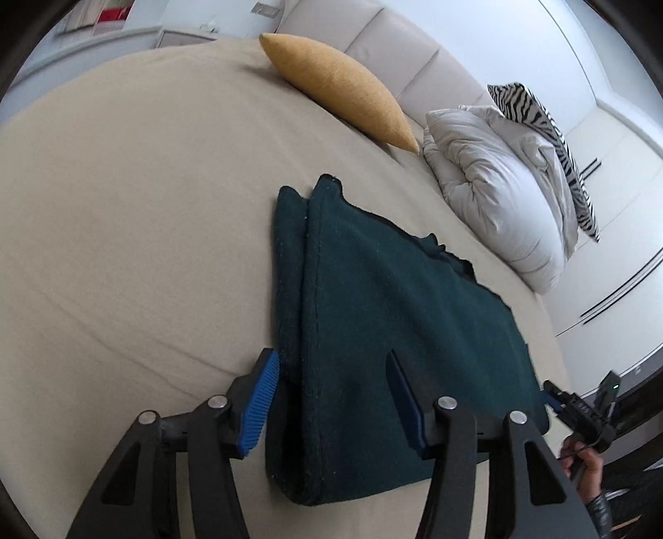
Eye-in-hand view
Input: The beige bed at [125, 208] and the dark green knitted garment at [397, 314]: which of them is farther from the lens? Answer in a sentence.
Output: Of the beige bed at [125, 208] and the dark green knitted garment at [397, 314], the more distant from the viewpoint is the dark green knitted garment.
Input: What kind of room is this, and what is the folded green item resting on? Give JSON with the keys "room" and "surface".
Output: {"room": "bedroom", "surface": "bed with a beige sheet"}
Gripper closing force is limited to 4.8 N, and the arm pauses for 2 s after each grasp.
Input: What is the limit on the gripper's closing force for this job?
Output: The closing force is limited to 4.8 N.
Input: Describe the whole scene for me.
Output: A wide-angle view shows a bed with a folded dark green cloth item lying in front of a black gripper with blue pads. A mustard-yellow cushion, a bundled white duvet and a zebra-striped pillow are near the headboard. White cabinets stand beside the bed, and a person's hand near another gripper is visible at the right.
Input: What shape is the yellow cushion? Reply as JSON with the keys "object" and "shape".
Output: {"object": "yellow cushion", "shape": "elongated with pointed ends"}
